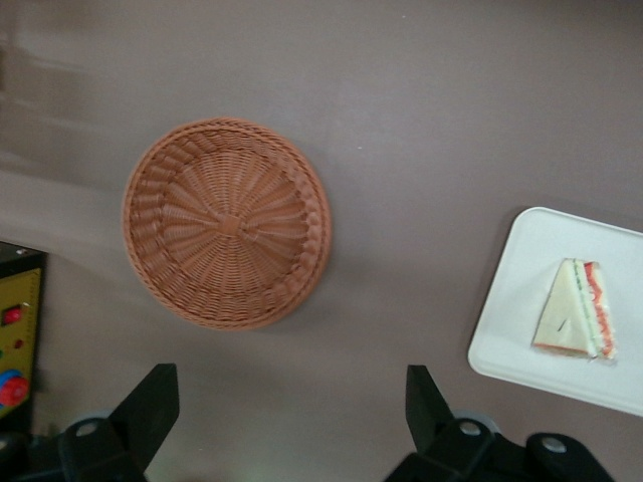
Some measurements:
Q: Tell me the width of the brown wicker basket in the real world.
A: 0.287 m
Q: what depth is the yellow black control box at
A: 0.564 m
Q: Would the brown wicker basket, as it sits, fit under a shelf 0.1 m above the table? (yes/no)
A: yes
